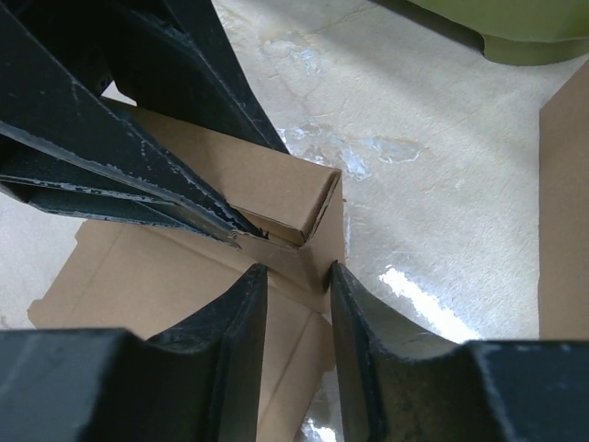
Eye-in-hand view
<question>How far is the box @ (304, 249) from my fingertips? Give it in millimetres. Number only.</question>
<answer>41</answer>
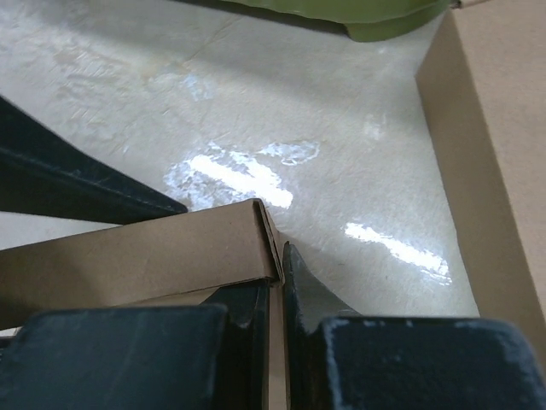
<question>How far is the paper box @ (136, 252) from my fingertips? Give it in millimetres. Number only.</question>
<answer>67</answer>
